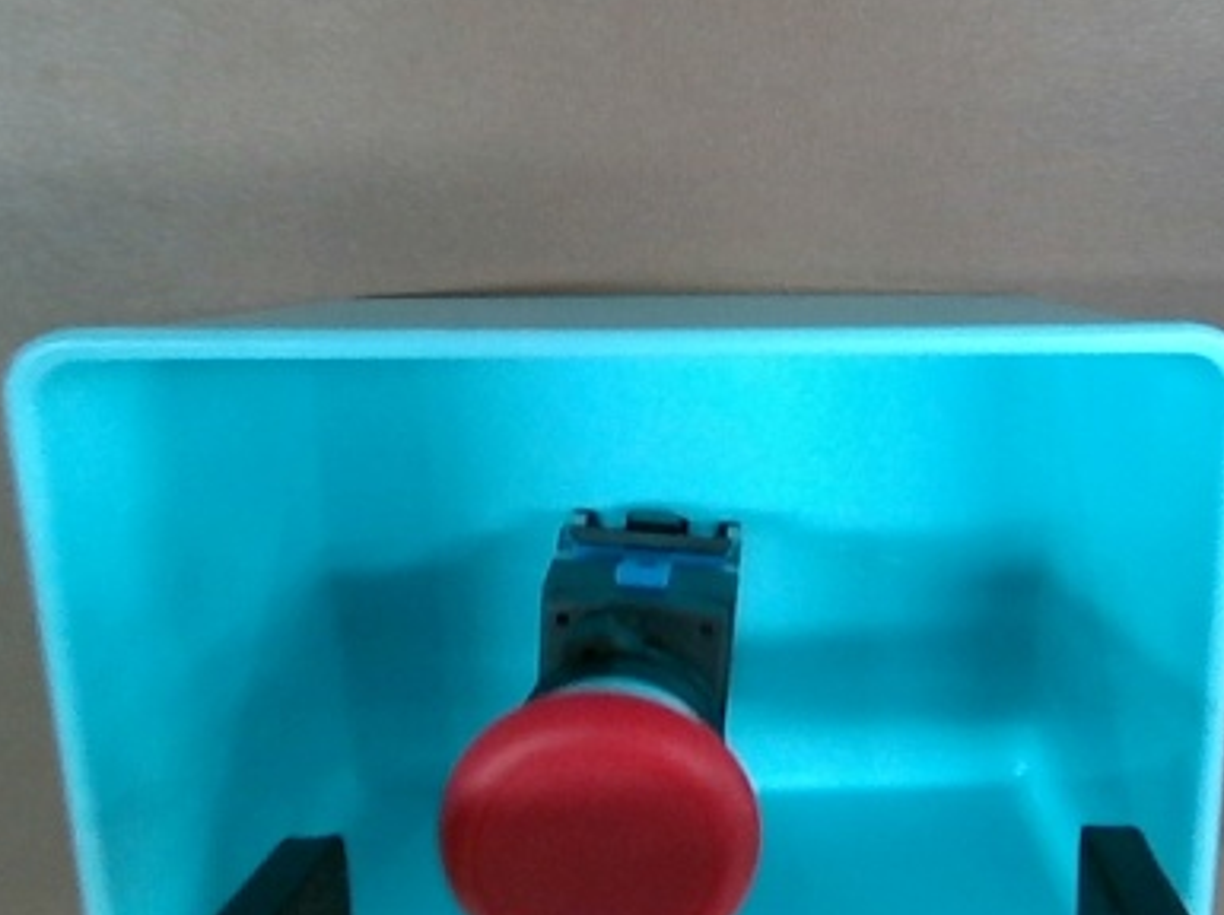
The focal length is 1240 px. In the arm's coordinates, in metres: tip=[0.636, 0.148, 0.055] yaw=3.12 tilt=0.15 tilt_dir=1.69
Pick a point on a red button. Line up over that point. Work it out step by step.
Red button: at (599, 821)
Spot straight below the gripper: (721, 860)
Gap right in the picture ≈ -0.013 m
Gap up in the picture ≈ 0.014 m
Picture right, in the arm's axes = (cos(yaw), sin(yaw)) = (cos(3.12), sin(3.12)) = (-1.000, 0.022)
Picture up, in the arm's axes = (-sin(yaw), cos(yaw)) = (-0.022, -1.000)
Move = gap right · picture right + gap up · picture up = -0.013 · (-1.000, 0.022) + 0.014 · (-0.022, -1.000) = (0.013, -0.014) m
Target = tip + move = (0.636, 0.148) + (0.013, -0.014) = (0.649, 0.134) m
Length of the move = √(0.013² + (-0.014)²) = 0.019 m
Lined up before the move (within 0.02 m)? 0.019 < 0.02, so yes
